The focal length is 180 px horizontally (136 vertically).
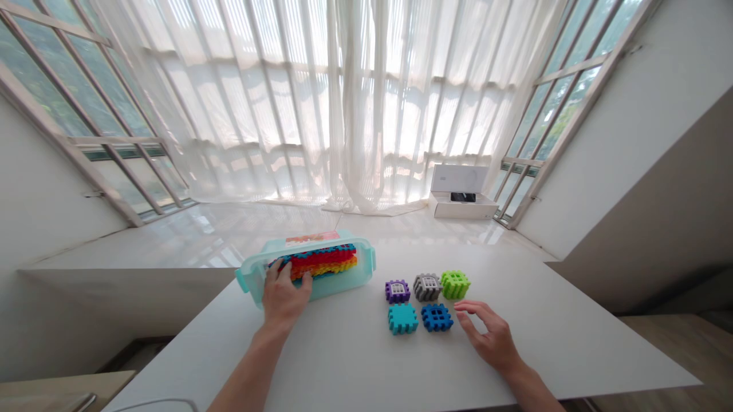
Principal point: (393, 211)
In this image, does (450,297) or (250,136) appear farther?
(250,136)

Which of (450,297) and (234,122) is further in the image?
(234,122)

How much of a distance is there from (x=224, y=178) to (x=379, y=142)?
0.921m

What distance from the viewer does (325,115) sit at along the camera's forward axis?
2.811ft

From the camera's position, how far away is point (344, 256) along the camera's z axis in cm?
47.8

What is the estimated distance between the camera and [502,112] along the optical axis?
91.1 cm

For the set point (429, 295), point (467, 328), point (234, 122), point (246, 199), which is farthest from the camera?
point (246, 199)

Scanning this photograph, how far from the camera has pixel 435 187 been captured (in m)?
1.162

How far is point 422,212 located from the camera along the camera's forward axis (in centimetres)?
117.5

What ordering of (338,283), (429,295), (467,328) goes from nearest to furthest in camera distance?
(467,328) → (429,295) → (338,283)

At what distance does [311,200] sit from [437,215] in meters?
0.783

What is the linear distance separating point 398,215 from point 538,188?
0.703 meters

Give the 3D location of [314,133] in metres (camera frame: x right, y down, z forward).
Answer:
(-0.393, -0.517, 0.896)

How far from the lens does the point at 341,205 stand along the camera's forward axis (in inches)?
40.87

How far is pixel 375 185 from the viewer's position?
100.0 centimetres

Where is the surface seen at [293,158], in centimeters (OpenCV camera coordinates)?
(-56.4, -39.4, 100.7)

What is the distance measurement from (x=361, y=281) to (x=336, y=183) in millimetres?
790

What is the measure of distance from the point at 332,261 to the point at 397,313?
221 mm

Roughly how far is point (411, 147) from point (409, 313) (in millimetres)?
963

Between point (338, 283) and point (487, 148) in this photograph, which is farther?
point (487, 148)

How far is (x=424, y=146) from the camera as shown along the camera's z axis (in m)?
1.004

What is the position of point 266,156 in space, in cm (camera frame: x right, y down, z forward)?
(-68.8, -39.0, 97.1)

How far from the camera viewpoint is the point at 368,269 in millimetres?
457
